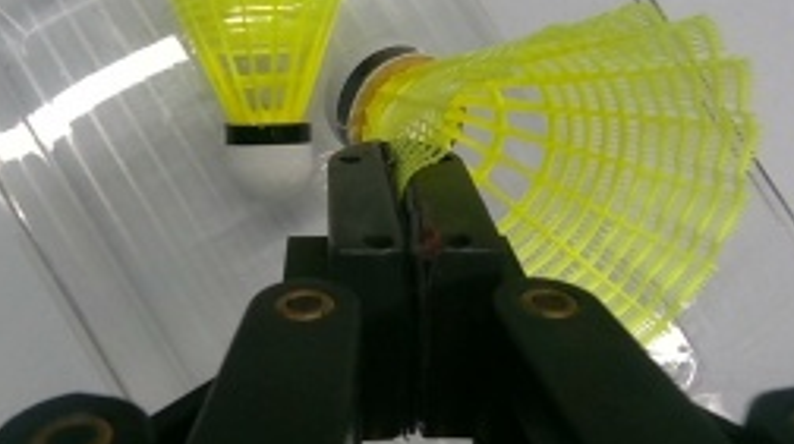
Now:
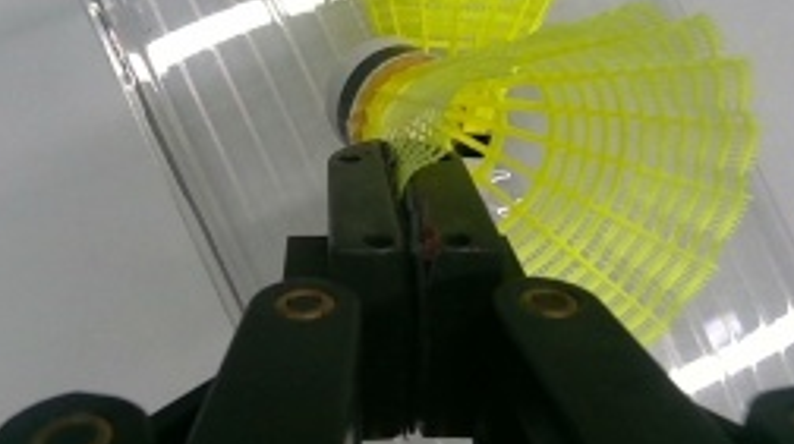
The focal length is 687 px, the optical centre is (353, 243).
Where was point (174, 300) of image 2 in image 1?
[55, 299]
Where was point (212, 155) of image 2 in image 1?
[76, 170]
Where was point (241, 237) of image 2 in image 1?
[108, 238]
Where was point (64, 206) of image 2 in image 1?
out of view
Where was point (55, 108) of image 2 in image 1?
out of view
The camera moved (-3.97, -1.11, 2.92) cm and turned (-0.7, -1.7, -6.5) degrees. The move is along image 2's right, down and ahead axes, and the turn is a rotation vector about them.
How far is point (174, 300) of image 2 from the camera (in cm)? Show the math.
Match in image 1: (55, 299)
Lens distortion: small
Corrected for the turn = (55, 299) rotated by (0.7, 1.7, 6.5) degrees = (75, 257)
Disparity in x = 75 - 174 = -99 px
Pixels from centre = 75 - 353 = -278 px
Depth = (focal length × move right - pixels from centre × move ahead) / disparity = (687 × (-3.97) - (-278) × 2.92) / (-99) = (-2727.39 - (-811.76)) / (-99) = -1915.63 / (-99) = 19.3 cm
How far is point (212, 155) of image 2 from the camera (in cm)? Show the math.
Match in image 1: (76, 170)
Lens distortion: small
Corrected for the turn = (76, 170) rotated by (0.7, 1.7, 6.5) degrees = (109, 133)
Disparity in x = 109 - 212 = -103 px
Pixels from centre = 109 - 353 = -244 px
Depth = (focal length × move right - pixels from centre × move ahead) / disparity = (687 × (-3.97) - (-244) × 2.92) / (-103) = (-2727.39 - (-712.48)) / (-103) = -2014.91 / (-103) = 19.6 cm
